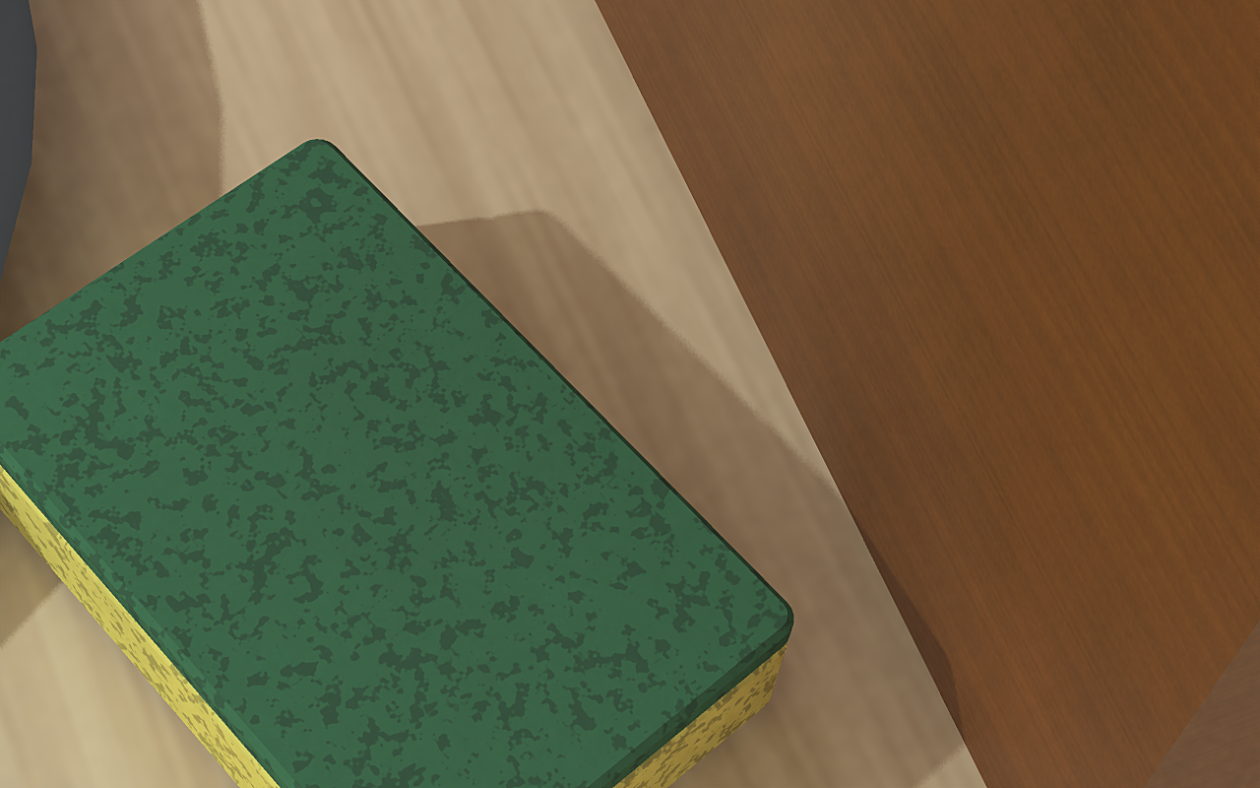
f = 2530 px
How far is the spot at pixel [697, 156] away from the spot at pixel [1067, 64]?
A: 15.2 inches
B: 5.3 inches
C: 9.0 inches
B
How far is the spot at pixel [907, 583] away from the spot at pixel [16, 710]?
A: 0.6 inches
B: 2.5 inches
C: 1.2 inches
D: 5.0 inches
D
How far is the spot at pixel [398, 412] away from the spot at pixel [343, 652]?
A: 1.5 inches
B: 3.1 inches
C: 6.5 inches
A
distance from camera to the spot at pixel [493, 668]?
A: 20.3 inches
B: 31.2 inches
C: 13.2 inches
C
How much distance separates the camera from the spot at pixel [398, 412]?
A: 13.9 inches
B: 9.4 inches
A
